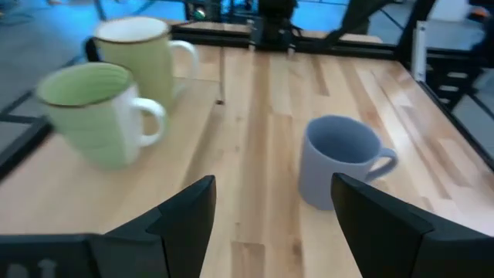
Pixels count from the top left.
Input: To put a marker next to the blue-grey mug located at 343,150 on the side nearest the pale green ceramic mug located at 85,116, should it go on the left or right of the blue-grey mug located at 343,150 in the photo?
Output: left
Input: Starting your eye at the blue-grey mug located at 343,150 in the image and moving it to the pale green ceramic mug located at 85,116, does your gaze move left or right?
Output: left
